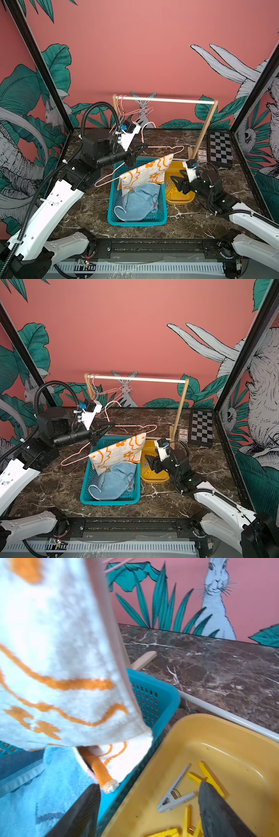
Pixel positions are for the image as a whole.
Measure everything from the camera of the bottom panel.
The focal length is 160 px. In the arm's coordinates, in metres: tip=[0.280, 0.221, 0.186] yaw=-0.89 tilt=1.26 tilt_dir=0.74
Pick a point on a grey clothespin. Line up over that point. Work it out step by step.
Grey clothespin: pixel (174, 790)
Spot straight below the gripper: (169, 834)
Gap right in the picture ≈ 0.013 m
Gap up in the picture ≈ 0.049 m
Picture right, in the arm's axes = (cos(yaw), sin(yaw)) = (cos(-0.89), sin(-0.89)) = (0.629, -0.777)
Picture up, in the arm's axes = (-sin(yaw), cos(yaw)) = (0.777, 0.629)
Move = gap right · picture right + gap up · picture up = 0.013 · (0.629, -0.777) + 0.049 · (0.777, 0.629) = (0.046, 0.021) m
New position = tip + move = (0.280, 0.221) + (0.046, 0.021) = (0.326, 0.242) m
Length of the move = √(0.046² + 0.021²) = 0.051 m
Lined up already (within 0.02 m)? 0.051 ≥ 0.02, so no
